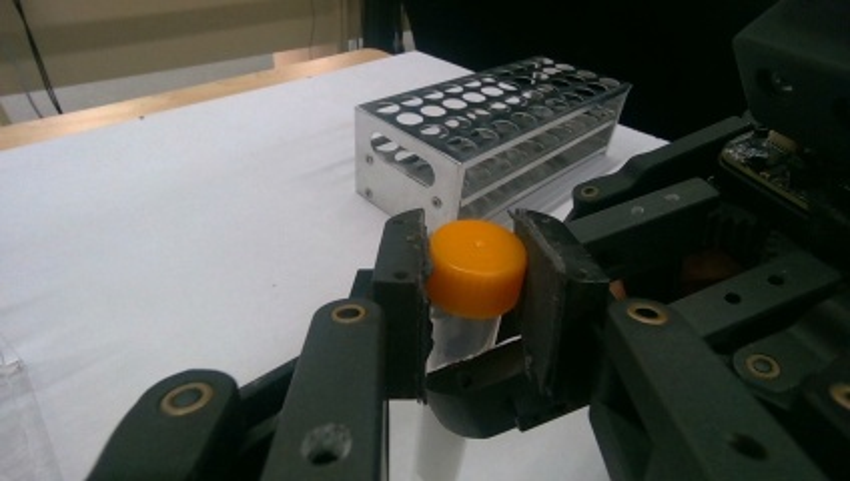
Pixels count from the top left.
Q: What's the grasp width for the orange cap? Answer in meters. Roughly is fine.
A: around 0.02 metres
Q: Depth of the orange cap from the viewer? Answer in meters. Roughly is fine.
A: around 0.10 metres
